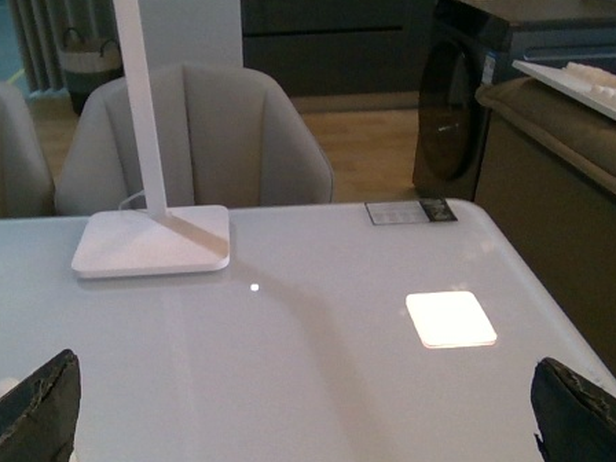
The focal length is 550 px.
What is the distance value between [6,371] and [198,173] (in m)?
0.596

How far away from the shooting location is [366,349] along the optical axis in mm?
635

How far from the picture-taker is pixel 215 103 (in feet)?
3.488

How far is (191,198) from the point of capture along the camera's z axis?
1101 millimetres

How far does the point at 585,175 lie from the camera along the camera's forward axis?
4.538 ft

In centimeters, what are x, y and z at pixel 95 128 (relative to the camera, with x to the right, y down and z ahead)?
(-38.5, -18.6, 96.8)

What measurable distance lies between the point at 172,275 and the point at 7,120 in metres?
0.519

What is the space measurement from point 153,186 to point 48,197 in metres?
0.281

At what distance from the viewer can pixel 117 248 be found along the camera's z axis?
2.505ft

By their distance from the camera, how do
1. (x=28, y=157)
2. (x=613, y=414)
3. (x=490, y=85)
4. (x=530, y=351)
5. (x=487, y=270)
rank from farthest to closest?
(x=490, y=85) > (x=28, y=157) > (x=487, y=270) > (x=530, y=351) > (x=613, y=414)

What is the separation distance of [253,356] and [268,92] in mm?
608

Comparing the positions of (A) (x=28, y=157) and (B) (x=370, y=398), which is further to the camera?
(A) (x=28, y=157)

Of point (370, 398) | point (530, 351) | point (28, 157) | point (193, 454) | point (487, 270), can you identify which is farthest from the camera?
point (28, 157)

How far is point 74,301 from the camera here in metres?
0.692

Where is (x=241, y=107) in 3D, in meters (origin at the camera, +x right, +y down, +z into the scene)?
(-0.131, -0.237, 1.061)

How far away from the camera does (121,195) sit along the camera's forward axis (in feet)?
3.234

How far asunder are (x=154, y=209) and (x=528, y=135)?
1.200 m

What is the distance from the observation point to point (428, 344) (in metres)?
0.648

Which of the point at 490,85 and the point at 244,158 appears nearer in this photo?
the point at 244,158

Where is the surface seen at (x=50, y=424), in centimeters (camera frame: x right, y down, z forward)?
(-4.0, 3.0, 8.1)

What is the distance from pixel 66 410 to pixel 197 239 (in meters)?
0.714

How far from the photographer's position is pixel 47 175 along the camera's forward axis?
38.13 inches

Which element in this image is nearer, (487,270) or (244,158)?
(487,270)
